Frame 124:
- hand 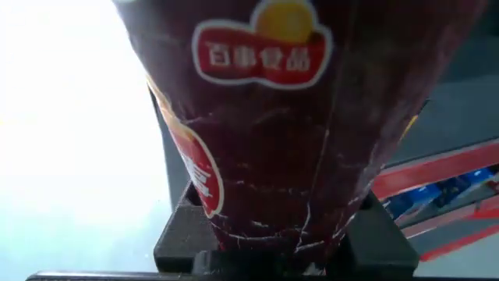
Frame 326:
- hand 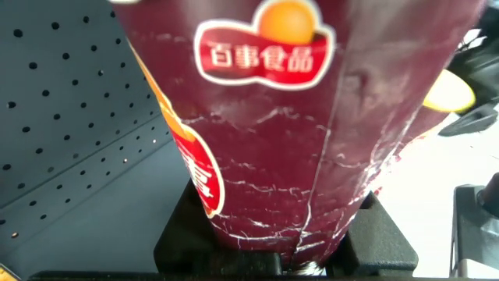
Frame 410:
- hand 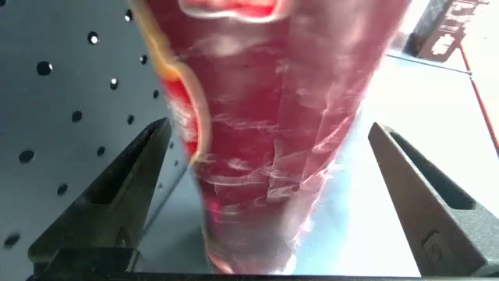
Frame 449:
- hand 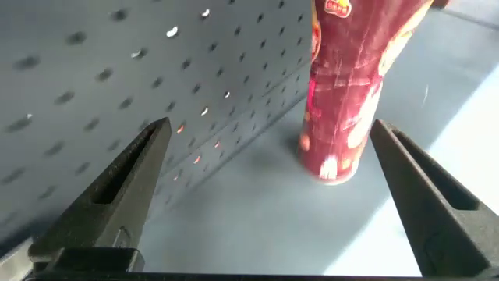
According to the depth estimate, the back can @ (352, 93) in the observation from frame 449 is 16.7cm from the camera.
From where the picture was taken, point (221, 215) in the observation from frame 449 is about 26.6cm away.
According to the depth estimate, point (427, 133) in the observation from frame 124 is 35.9cm from the camera.
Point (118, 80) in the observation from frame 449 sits 15.8cm from the camera.
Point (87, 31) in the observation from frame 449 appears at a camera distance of 13.2cm.
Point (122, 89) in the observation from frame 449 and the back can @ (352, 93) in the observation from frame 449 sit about 14.8cm from each other.
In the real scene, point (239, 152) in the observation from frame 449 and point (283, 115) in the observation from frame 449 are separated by 7.7cm, point to point.
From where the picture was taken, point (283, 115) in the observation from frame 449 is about 32.9cm away.
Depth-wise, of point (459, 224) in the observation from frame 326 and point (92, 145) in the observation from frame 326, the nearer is point (92, 145) in the observation from frame 326.
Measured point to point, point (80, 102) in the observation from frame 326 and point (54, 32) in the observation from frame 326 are 6.5cm apart.
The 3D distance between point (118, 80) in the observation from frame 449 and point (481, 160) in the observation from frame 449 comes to 35.5cm.
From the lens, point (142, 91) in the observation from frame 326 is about 30.2cm away.
